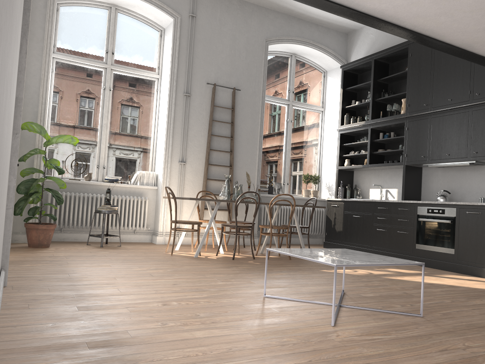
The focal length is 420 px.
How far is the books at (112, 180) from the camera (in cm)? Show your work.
Edge pixels: (104, 179), (119, 180)
Actual size ≈ 23.3 cm
Size in the image = √((119 - 104)² + (180 - 179)²) = 15 px
Distance = focal length · actual size / size in the image = 420 · 23.3 / 15 = 652.4 cm
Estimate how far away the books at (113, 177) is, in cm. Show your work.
Edge pixels: (104, 177), (121, 177)
Actual size ≈ 27.4 cm
Size in the image = 121 - 104 = 17 px
Distance = focal length · actual size / size in the image = 420 · 27.4 / 17 = 676.9 cm
